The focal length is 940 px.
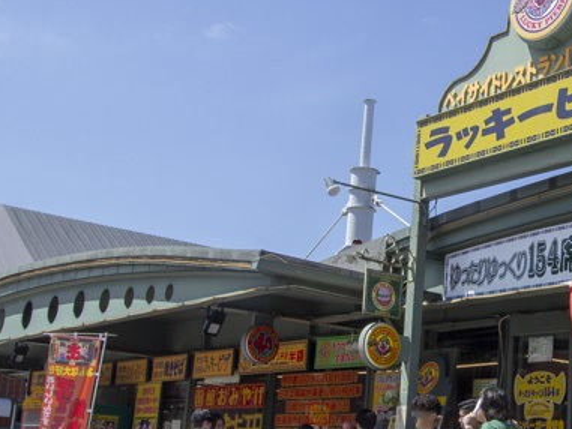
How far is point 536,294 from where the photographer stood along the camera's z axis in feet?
33.9

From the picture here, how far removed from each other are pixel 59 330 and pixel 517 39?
8.76m

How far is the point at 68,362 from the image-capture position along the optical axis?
11.8m

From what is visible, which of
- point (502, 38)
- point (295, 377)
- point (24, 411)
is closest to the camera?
point (502, 38)

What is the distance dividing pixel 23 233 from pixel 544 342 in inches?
1132

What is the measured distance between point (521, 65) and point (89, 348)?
6212mm

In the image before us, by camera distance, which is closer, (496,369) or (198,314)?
(496,369)

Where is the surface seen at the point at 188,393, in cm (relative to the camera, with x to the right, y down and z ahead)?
(-171, 317, 1666)

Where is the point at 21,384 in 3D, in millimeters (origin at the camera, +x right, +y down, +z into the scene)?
(-9244, 5993, 33569)

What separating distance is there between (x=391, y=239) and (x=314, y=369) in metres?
3.26

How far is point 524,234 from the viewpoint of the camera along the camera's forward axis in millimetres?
10076

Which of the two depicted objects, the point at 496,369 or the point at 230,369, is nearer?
the point at 496,369

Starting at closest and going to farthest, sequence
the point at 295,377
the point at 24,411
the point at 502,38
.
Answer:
the point at 502,38 → the point at 295,377 → the point at 24,411

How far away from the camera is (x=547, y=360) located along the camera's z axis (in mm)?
11196

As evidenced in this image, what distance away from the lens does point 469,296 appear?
10659 millimetres

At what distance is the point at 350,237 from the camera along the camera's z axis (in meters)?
27.4

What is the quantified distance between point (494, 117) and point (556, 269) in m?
1.84

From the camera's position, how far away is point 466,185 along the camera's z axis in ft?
34.7

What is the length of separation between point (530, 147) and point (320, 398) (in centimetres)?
597

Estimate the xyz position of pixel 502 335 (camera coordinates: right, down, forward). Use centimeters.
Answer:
(277, 155, 1179)

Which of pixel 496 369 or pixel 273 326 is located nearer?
pixel 496 369

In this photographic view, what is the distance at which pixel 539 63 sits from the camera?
1019 cm

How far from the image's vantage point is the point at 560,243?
31.5 ft
